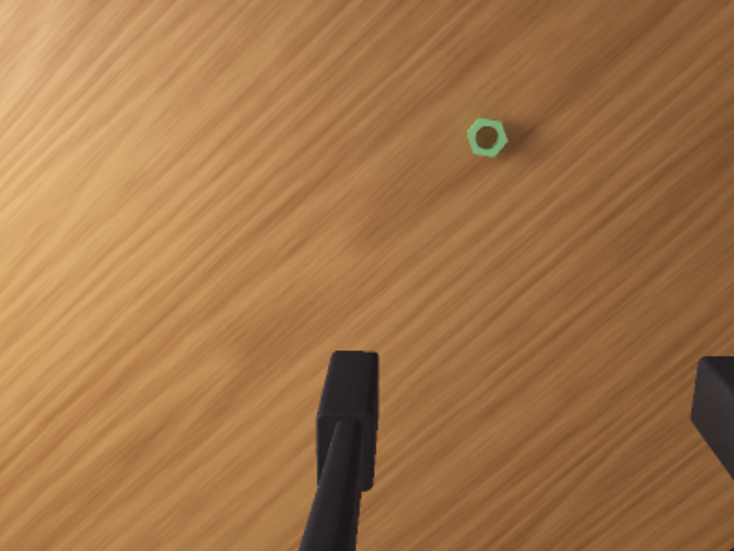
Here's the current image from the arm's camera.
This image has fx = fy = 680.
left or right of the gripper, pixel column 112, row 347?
I'd say left.

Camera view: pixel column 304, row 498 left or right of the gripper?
Left for pixel column 304, row 498.

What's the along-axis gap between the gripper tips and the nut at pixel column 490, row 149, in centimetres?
That'd be 21.9 centimetres.

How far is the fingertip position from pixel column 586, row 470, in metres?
Estimated at 0.288 metres.

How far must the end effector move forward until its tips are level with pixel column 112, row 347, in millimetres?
233 millimetres in the pointing direction.

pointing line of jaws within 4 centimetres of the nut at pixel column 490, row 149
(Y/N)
Y

